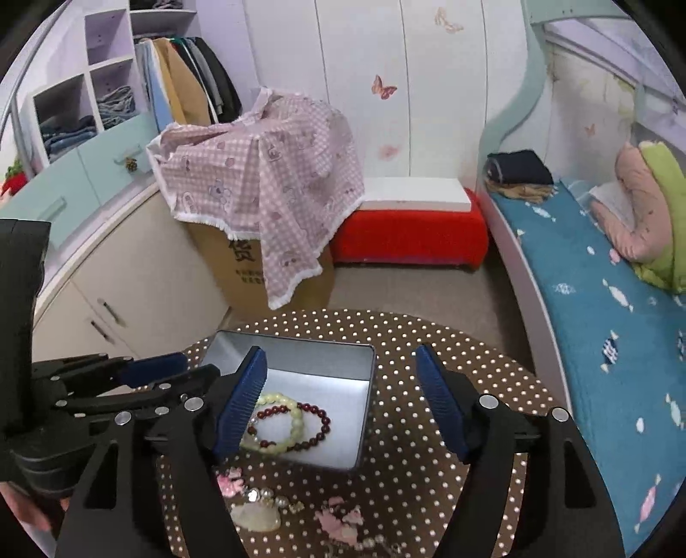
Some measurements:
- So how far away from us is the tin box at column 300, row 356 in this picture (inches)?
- about 9.0 inches
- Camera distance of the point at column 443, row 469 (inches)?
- about 6.7 inches
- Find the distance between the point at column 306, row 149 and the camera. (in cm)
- about 84.8 centimeters
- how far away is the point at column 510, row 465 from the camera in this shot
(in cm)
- about 4.5 centimeters
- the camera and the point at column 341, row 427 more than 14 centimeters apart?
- yes
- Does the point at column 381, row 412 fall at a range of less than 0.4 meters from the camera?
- yes
